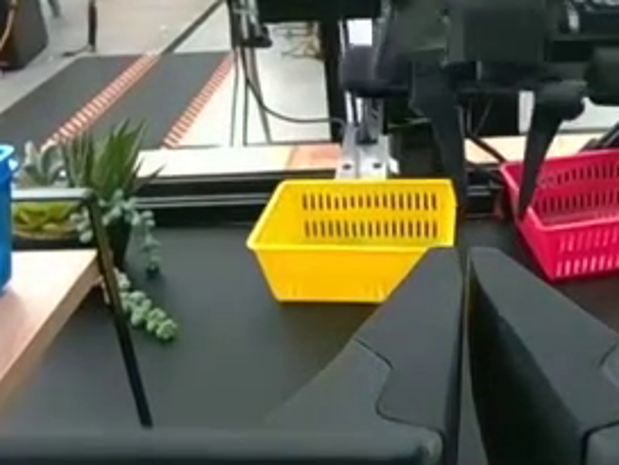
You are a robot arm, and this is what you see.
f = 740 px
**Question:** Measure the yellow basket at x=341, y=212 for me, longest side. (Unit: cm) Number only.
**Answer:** 17.3

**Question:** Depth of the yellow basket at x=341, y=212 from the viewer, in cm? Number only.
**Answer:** 64.4

